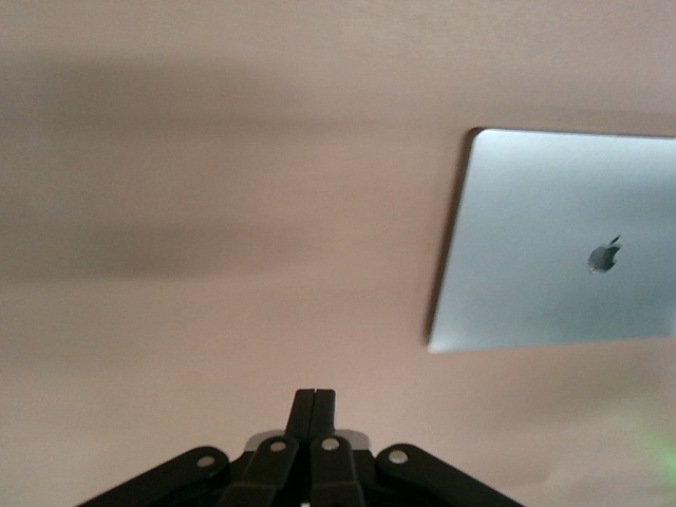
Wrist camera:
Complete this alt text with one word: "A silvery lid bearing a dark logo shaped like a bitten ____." apple
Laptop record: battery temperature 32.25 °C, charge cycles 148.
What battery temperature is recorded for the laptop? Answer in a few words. 32.25 °C
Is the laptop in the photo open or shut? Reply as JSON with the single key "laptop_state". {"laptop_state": "shut"}
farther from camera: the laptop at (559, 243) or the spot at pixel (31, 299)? laptop at (559, 243)
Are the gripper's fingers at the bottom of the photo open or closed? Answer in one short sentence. The gripper is closed.
